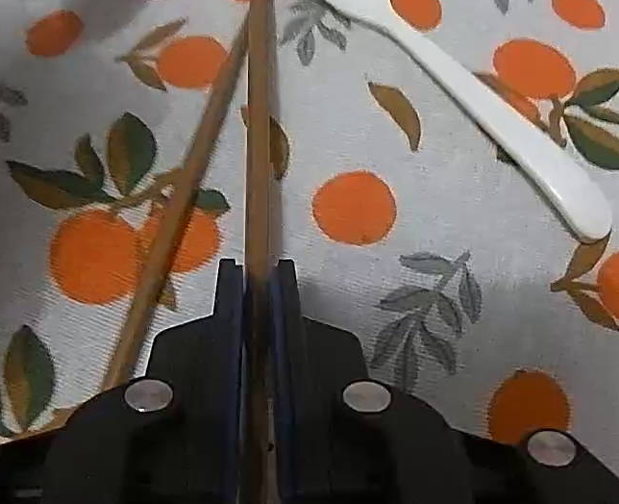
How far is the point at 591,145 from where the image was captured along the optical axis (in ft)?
0.525

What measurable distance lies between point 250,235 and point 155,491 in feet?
0.254

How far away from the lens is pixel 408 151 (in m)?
0.159

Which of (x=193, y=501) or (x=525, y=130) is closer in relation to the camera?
(x=193, y=501)

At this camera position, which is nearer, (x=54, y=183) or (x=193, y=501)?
(x=193, y=501)

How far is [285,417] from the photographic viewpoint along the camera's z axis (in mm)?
86

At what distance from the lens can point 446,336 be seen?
0.460ft

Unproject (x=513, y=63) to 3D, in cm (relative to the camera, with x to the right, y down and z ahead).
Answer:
(6.5, -5.6, 17.1)

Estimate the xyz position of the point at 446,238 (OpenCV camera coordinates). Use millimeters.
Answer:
(35, -3, 150)

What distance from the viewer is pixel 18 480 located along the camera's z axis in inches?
2.84

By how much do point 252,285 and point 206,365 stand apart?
0.131 feet

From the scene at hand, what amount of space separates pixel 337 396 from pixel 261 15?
131 millimetres

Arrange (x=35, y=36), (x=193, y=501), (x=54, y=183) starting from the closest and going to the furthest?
(x=193, y=501)
(x=54, y=183)
(x=35, y=36)

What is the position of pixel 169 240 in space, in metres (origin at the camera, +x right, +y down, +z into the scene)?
(-0.035, -0.002, 0.147)

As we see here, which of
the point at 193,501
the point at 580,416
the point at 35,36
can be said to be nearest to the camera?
the point at 193,501

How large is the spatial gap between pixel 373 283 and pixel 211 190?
0.048m

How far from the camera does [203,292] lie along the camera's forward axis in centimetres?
14.4

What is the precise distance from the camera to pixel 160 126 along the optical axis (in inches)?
6.35

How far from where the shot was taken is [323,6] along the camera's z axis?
17.8cm

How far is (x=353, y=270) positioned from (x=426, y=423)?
6.9 centimetres

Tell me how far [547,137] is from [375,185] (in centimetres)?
5.1

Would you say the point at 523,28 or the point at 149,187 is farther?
the point at 523,28

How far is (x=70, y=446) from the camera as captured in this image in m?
0.072
